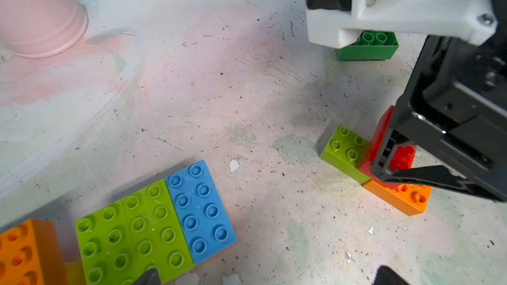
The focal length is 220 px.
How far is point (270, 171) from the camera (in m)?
0.211
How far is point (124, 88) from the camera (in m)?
0.240
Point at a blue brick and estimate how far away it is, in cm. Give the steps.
Pixel: (203, 219)
Edges: (182, 170), (216, 253)
Size in pixels = sqrt((216 - 182)^2 + (253 - 170)^2) = 90 px
Real size: about 6.2 cm
Distance = focal length * real size / size in pixels = 220 * 6.2 / 90 = 15.2 cm
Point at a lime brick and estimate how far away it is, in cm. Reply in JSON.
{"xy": [112, 268], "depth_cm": 14.3}
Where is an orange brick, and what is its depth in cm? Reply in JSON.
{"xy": [25, 279], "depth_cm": 13.7}
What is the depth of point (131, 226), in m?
0.149
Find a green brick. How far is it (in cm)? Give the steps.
Pixel: (345, 150)
Edges: (342, 171), (362, 137)
Size in pixels = sqrt((362 - 342)^2 + (171 - 137)^2) = 39 px
Real size: about 3.5 cm
Distance = focal length * real size / size in pixels = 220 * 3.5 / 39 = 19.7 cm
